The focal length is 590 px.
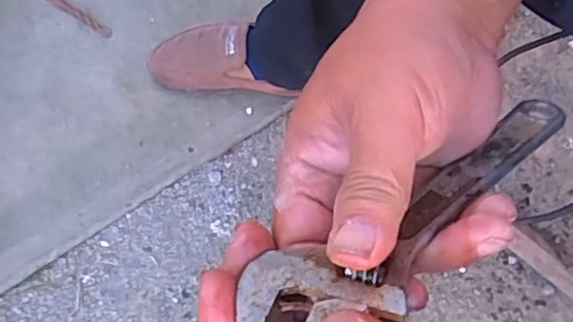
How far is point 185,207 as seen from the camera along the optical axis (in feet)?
2.370

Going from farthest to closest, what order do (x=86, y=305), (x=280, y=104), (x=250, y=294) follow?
(x=280, y=104)
(x=86, y=305)
(x=250, y=294)

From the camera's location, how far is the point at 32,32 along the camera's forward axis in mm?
774

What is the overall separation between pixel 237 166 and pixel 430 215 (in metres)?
0.529

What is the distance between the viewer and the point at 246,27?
0.738m

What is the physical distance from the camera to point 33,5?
0.790m

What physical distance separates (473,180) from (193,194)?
1.705ft

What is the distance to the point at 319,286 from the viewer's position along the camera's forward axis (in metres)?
0.197

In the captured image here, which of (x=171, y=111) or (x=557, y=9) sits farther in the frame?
(x=171, y=111)

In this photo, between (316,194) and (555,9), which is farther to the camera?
(555,9)

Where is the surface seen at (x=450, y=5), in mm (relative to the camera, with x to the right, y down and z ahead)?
(63, -60, 224)

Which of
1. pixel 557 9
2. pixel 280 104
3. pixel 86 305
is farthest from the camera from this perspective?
pixel 280 104

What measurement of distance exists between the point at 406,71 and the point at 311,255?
0.072 metres

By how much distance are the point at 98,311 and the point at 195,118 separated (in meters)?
0.256

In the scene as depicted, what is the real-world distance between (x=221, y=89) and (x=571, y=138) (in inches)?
18.37

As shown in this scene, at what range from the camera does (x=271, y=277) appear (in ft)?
0.656

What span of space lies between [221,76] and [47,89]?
22.2cm

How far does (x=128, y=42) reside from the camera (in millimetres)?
778

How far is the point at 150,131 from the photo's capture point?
732 mm

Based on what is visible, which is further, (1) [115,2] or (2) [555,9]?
(1) [115,2]

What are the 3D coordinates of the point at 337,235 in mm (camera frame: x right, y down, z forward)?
(17, 24, 196)

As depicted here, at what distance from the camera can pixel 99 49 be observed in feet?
2.534

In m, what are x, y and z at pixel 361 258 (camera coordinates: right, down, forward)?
(0.024, 0.031, 0.189)
